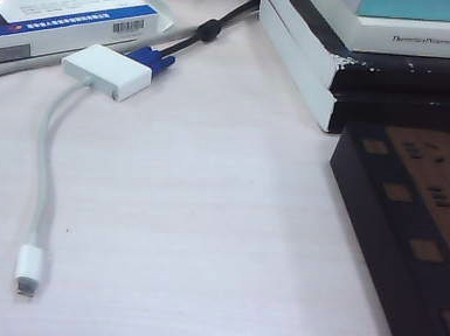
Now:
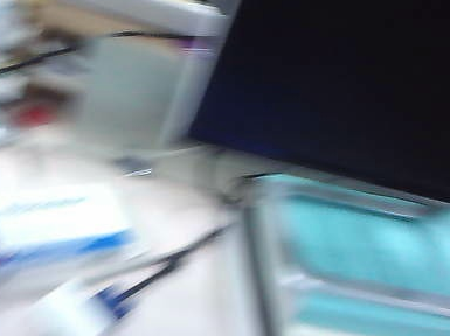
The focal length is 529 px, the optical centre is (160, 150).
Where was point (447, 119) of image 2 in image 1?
out of view
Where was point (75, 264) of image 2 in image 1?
[97, 34]
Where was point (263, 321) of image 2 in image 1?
[318, 35]
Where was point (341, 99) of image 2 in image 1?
out of view
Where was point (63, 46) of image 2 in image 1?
out of view
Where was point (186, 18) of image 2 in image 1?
out of view
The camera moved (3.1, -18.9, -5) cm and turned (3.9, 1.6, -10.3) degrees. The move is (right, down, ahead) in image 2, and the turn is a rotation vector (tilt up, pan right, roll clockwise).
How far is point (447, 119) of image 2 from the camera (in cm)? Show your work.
Match in image 1: out of view, so can't triangulate
Estimated depth ≈ 40.9 cm
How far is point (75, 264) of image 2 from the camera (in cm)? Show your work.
Match in image 1: (97, 34)
Lens distortion: small
With the camera's turn undone = (97, 34) rotated by (-3.9, -1.6, 10.3) degrees = (101, 60)
Shift in y = 60 − 264 = -204 px
Pixels from centre = 60 − 150 = -90 px
Depth = (focal length × move down − pixels from centre × move ahead) ÷ shift = (529 × (-18.9) − (-90) × (-5)) ÷ (-204) = (-9998.1 − 450) ÷ (-204) = -10448.1 ÷ (-204) = 51.2 cm
